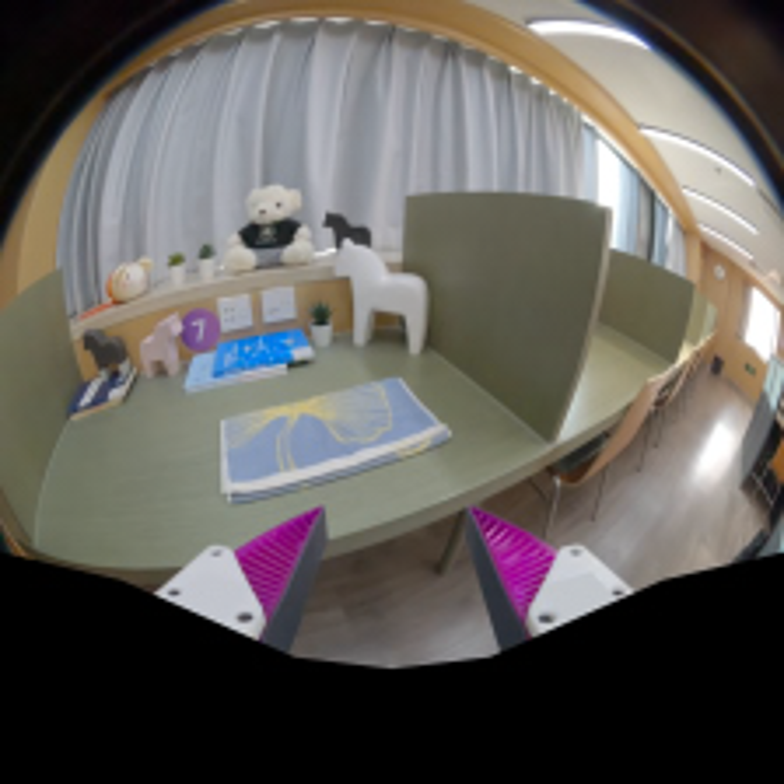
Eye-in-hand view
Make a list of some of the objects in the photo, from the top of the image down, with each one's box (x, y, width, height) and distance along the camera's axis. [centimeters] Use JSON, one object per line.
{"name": "white teddy bear", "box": [224, 186, 91, 87], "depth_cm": 70.3}
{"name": "black horse figurine", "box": [322, 214, 49, 34], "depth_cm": 76.4}
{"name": "white horse figurine", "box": [336, 238, 91, 116], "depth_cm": 69.9}
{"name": "small potted plant", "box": [168, 252, 18, 35], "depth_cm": 65.4}
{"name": "small potted plant", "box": [312, 301, 20, 45], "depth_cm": 75.0}
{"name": "purple round sign", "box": [182, 308, 38, 46], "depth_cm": 67.3}
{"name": "pink horse figurine", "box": [140, 315, 42, 63], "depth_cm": 57.7}
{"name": "blue book", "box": [214, 329, 101, 49], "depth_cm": 69.6}
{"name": "blue book", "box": [186, 354, 101, 38], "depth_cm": 62.8}
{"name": "wooden chair", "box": [546, 368, 126, 171], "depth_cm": 78.0}

